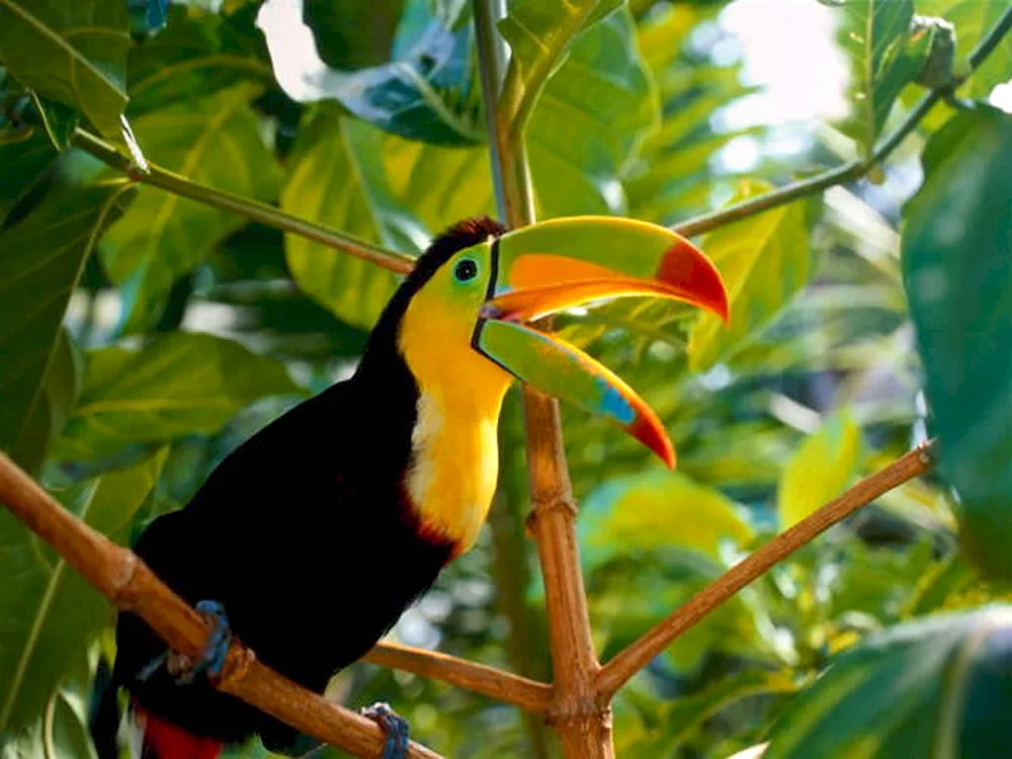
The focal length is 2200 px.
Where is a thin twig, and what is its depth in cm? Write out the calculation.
Pixel: (758, 568)
Endpoints: (597, 683), (934, 443)
Span in pixels = sqrt((934 - 597)^2 + (683 - 443)^2) = 414 px
Real span: about 22.8 cm
Distance = focal length * real span / span in pixels = 2200 * 22.8 / 414 = 121.2 cm
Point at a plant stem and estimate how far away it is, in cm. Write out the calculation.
Pixel: (241, 204)
Endpoints: (71, 141), (411, 268)
Span in pixels = sqrt((411 - 71)^2 + (268 - 141)^2) = 363 px
Real span: about 22.7 cm
Distance = focal length * real span / span in pixels = 2200 * 22.7 / 363 = 137.6 cm
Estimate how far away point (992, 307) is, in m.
0.951
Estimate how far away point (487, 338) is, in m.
1.401
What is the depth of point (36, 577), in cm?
139.5
